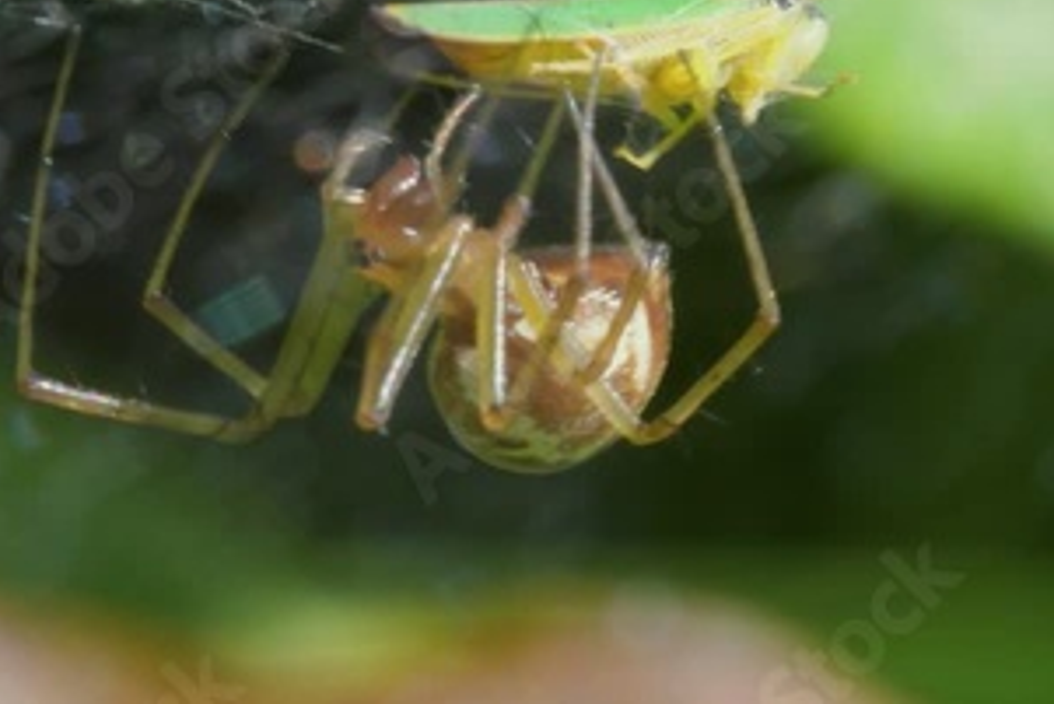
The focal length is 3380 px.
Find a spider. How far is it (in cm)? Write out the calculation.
Pixel: (439, 278)
Edges: (26, 271), (754, 334)
Span in the image = √((754 − 26)² + (334 − 271)²) = 731 px
True span ≈ 1.0 cm
Distance from the camera = focal length × true span / span in the image = 3380 × 1.0 / 731 = 4.6 cm
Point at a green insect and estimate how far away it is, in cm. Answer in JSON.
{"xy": [642, 47], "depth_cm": 4.2}
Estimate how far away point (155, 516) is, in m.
0.061
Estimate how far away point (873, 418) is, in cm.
6.6
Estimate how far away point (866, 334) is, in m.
0.066
